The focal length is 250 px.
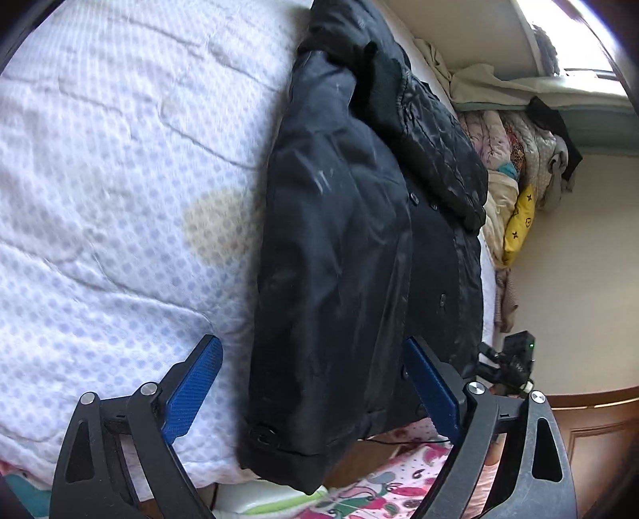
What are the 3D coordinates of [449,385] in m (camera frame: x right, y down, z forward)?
(0.047, 0.039, 0.069)

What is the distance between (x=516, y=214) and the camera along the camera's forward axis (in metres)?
0.705

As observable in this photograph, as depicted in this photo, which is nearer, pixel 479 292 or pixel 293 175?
pixel 293 175

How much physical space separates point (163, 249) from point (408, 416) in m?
0.239

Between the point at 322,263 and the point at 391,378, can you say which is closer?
the point at 322,263

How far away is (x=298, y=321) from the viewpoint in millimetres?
100

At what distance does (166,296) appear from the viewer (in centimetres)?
8.9

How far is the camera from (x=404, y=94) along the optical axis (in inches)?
7.47

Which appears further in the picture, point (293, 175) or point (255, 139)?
point (255, 139)

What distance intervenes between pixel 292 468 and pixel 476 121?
1.127 meters

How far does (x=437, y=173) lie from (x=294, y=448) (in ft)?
0.999

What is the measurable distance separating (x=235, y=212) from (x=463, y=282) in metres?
0.365

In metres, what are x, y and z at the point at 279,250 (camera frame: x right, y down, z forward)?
(-0.014, -0.009, 0.105)

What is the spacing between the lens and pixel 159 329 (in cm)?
8.4

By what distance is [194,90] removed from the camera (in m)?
0.108

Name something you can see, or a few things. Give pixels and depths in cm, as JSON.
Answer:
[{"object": "white bed", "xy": [120, 180], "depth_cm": 8.2}, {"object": "yellow pillow", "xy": [519, 216], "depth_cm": 69.4}, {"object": "black buttoned jacket", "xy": [340, 248], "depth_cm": 13.2}]

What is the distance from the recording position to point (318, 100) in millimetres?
133

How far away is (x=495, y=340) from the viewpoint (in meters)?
0.791
